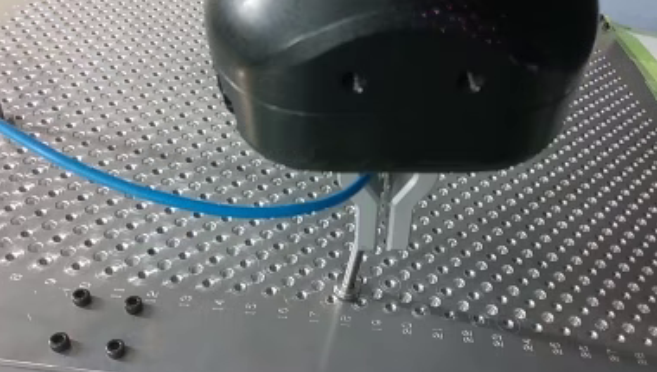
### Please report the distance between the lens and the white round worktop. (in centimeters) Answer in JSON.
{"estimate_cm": null}

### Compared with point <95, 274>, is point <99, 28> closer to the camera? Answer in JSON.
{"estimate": false}

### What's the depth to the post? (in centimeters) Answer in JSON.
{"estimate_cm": 33.7}

